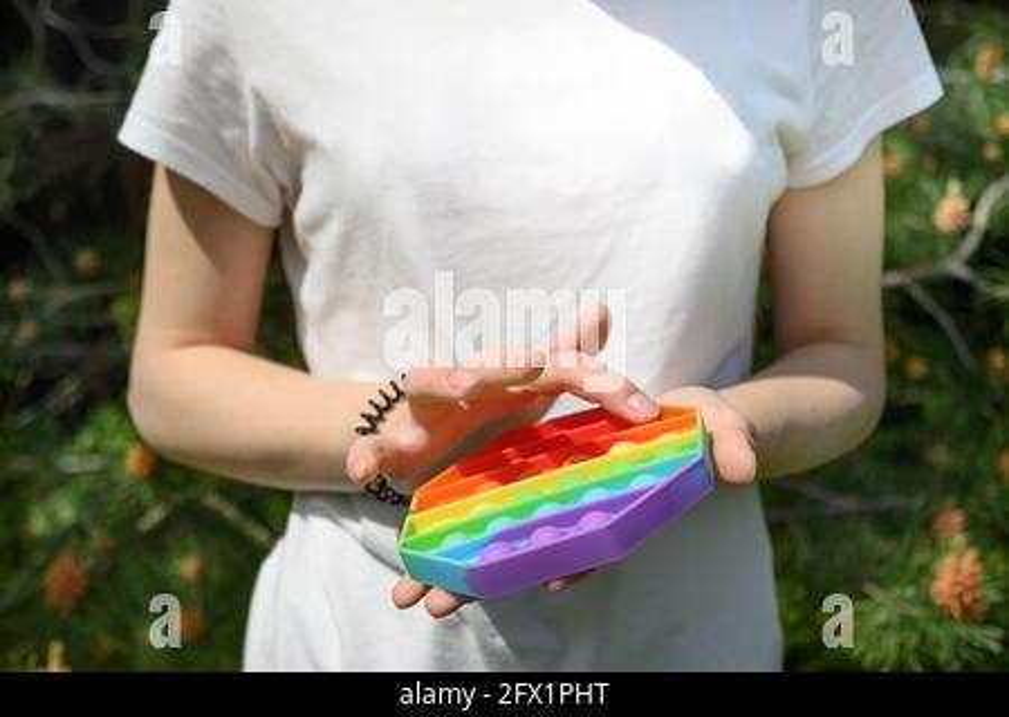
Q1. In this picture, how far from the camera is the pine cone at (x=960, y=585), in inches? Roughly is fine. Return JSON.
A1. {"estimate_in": 44}

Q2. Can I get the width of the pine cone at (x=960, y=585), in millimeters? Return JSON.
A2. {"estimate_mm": 34}

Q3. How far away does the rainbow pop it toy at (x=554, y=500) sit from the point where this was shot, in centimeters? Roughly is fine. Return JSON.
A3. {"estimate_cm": 82}

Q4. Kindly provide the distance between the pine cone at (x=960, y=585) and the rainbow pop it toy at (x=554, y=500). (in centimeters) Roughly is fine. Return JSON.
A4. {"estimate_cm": 38}

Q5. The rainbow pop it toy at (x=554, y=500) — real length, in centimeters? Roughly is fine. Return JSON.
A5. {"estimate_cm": 12}

